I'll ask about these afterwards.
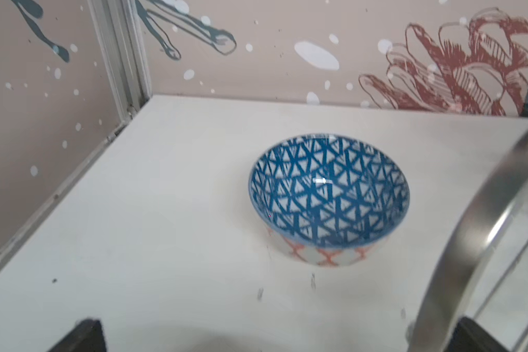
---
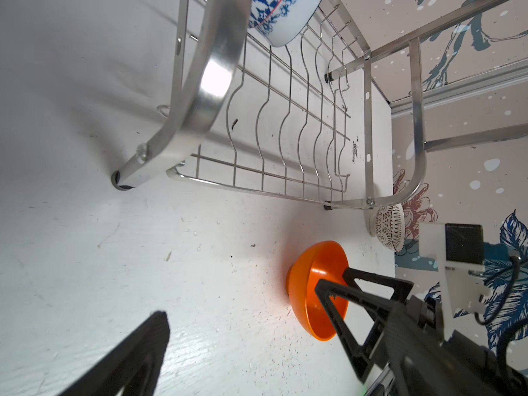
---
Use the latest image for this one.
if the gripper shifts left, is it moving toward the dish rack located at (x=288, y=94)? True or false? False
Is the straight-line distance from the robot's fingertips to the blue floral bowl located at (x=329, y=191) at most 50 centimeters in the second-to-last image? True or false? True
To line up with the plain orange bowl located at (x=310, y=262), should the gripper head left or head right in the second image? right
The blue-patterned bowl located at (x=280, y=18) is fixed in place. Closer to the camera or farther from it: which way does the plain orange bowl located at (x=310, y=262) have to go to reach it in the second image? closer
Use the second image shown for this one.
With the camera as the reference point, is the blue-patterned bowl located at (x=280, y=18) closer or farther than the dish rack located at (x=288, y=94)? closer
